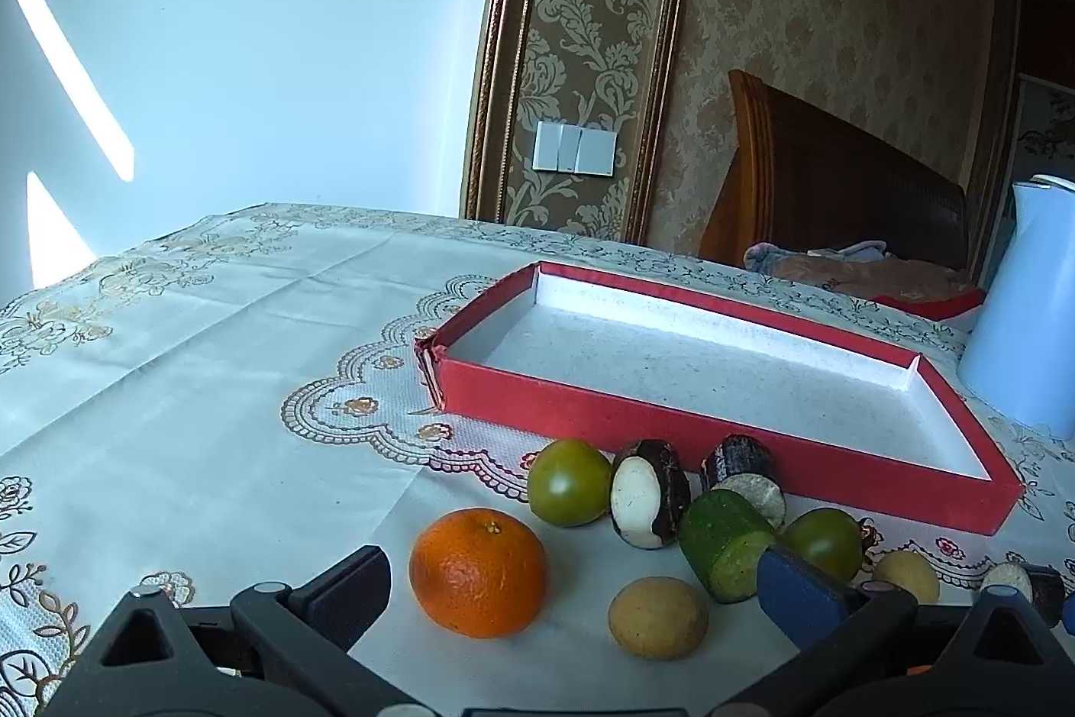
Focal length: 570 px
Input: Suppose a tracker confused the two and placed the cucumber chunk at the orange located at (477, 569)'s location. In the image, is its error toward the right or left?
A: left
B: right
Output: A: left
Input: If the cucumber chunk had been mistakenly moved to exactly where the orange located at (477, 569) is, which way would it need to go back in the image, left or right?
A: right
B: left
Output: A: right
